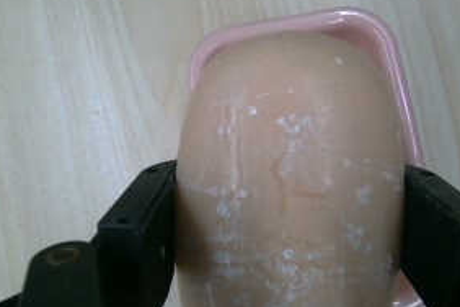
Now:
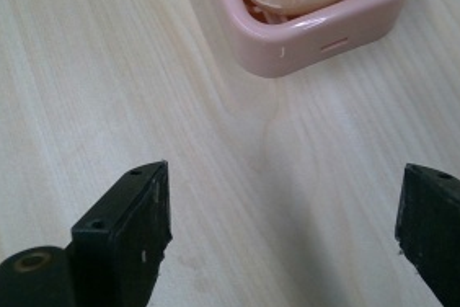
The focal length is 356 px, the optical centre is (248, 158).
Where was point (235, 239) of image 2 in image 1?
out of view
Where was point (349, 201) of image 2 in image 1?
out of view
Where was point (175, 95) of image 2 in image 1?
out of view
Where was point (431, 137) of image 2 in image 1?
out of view
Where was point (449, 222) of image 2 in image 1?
on the gripper
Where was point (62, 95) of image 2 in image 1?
hidden
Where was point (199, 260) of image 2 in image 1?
out of view
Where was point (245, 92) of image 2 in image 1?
out of view
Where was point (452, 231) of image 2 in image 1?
on the gripper
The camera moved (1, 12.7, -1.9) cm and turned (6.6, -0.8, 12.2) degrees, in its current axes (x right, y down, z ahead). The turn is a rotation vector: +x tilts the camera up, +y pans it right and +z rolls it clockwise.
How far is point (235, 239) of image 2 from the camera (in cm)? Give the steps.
Same point in image 1: out of view, so can't triangulate
Estimated depth ~ 16.2 cm
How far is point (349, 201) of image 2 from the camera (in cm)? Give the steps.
Same point in image 1: out of view, so can't triangulate
Estimated depth ~ 16.2 cm
